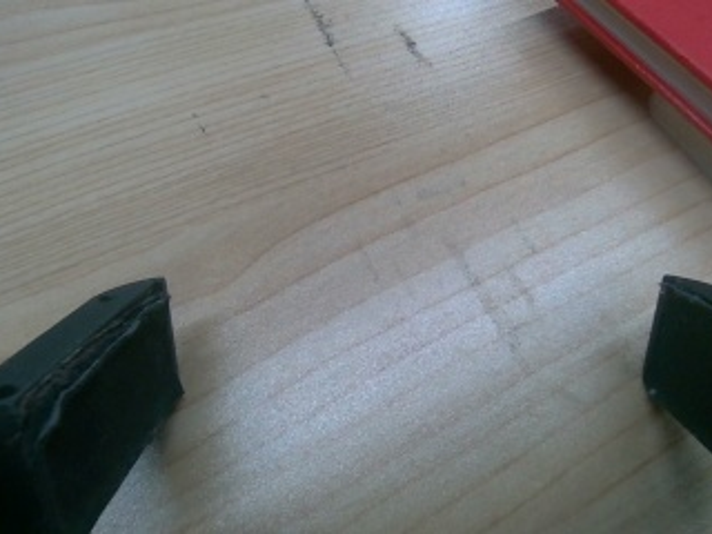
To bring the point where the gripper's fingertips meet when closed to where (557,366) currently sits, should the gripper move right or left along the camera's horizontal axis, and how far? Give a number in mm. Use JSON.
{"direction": "right", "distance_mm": 31}

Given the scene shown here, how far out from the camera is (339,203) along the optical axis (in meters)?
0.116

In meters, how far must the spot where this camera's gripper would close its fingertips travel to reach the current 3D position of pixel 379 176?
0.031

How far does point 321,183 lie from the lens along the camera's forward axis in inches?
4.66

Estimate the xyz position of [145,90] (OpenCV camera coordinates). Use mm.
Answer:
(-58, -49, 133)

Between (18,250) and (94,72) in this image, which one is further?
(94,72)

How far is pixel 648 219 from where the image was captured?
0.369 feet

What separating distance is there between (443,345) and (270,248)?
44mm

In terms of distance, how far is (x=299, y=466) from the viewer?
0.297 feet

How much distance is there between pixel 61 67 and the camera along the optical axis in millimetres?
138

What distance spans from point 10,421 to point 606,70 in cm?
15.3

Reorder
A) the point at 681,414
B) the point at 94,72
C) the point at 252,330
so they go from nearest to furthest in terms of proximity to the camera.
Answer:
the point at 681,414
the point at 252,330
the point at 94,72

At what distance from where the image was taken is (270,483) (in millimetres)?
89

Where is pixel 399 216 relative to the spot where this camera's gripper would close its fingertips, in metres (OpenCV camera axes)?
(0.000, -0.019, 0.000)

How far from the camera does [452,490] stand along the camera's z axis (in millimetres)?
88

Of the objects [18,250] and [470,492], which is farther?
[18,250]

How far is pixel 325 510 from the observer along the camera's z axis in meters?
0.087

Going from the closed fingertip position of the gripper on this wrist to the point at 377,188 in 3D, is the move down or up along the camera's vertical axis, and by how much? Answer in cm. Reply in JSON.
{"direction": "up", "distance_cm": 2.7}

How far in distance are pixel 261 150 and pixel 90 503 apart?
86 mm

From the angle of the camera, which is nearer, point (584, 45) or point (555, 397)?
point (555, 397)

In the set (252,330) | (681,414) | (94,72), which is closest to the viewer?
(681,414)

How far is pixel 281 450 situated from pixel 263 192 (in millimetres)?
60

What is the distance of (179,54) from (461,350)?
11.4 centimetres

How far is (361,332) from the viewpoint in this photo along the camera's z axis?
0.102 meters

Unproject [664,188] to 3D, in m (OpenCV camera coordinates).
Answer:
(0.075, -0.019, 0.116)

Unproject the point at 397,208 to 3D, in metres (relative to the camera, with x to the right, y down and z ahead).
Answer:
(0.010, -0.014, 0.115)

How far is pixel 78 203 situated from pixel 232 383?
0.061 metres
